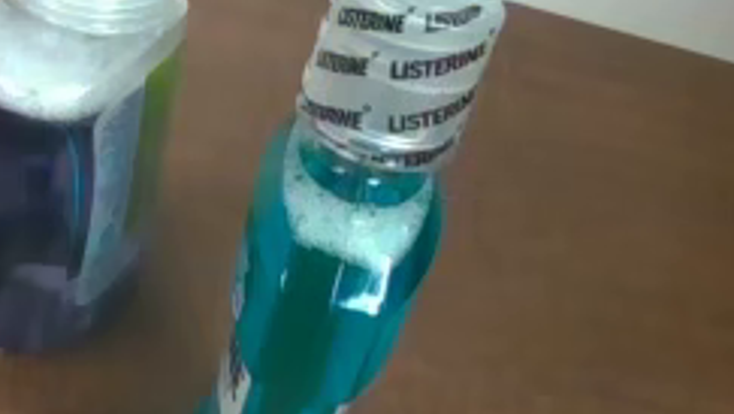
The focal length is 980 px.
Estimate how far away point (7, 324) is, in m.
0.29
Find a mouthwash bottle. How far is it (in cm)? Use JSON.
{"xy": [342, 216], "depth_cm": 17.9}
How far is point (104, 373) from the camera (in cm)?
30.6
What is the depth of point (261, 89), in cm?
46.6
